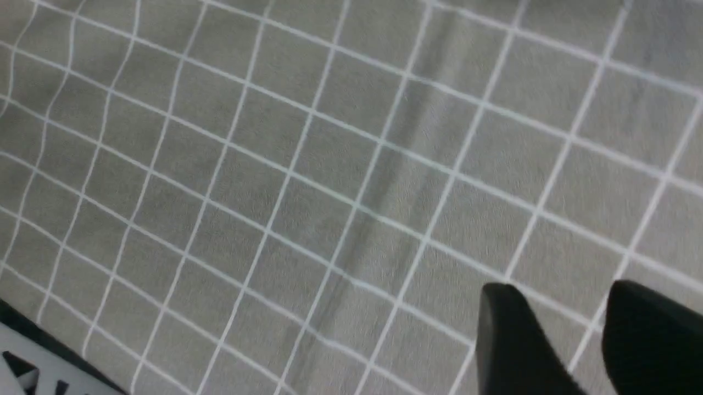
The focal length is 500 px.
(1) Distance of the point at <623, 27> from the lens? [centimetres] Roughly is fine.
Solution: Somewhere near 26 centimetres.
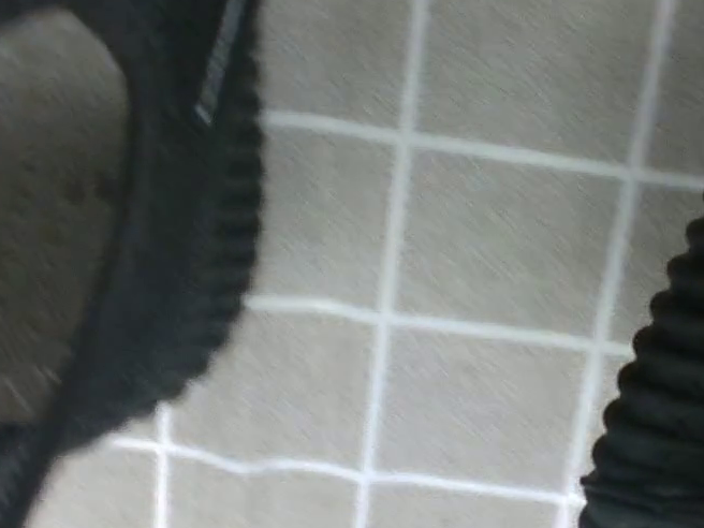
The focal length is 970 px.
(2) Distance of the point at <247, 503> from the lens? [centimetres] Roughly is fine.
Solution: Somewhere near 24 centimetres.
